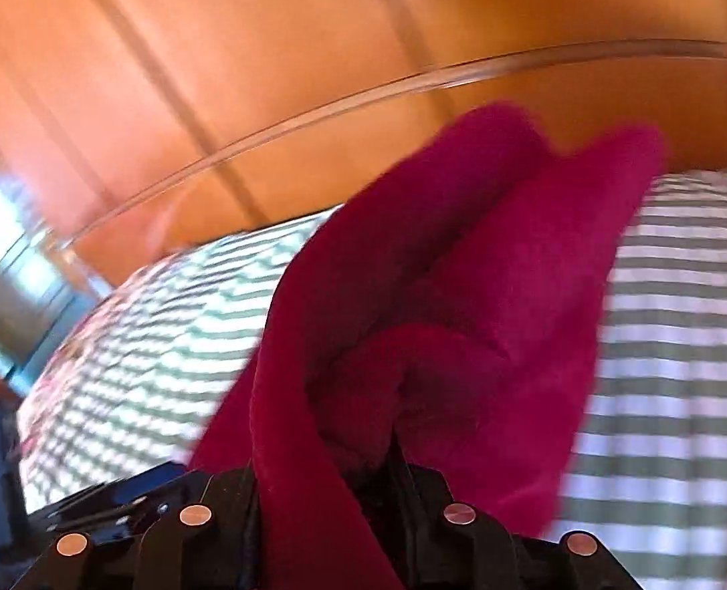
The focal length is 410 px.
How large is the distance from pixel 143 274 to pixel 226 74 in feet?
1.558

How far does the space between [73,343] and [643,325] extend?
0.902 m

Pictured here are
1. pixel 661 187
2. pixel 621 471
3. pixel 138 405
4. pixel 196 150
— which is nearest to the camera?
pixel 621 471

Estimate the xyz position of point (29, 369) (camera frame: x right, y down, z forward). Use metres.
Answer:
(-2.976, 0.587, 2.780)

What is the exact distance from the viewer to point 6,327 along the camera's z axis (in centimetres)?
270.9

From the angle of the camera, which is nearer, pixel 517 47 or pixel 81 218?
pixel 517 47

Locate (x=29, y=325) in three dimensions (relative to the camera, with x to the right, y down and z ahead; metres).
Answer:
(-3.020, 0.189, 2.860)

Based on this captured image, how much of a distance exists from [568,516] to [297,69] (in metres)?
0.555

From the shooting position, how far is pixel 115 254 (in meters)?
1.004

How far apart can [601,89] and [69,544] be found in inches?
21.05

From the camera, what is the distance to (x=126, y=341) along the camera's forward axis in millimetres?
594

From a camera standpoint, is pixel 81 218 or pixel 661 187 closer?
pixel 661 187

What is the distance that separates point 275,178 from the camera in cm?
64.4

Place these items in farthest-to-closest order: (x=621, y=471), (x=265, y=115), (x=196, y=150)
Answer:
(x=196, y=150) → (x=265, y=115) → (x=621, y=471)

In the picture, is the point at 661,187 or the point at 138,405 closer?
the point at 661,187

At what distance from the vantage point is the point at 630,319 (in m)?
0.259

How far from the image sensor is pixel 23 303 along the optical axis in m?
2.824

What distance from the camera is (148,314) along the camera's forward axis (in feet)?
2.078

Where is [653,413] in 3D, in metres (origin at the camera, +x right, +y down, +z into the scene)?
(0.183, 0.067, 0.203)

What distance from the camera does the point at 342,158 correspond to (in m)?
0.577

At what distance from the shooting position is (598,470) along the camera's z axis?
19.6cm

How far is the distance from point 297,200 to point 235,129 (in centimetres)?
15.5

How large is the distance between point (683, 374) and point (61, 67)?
1.002 m
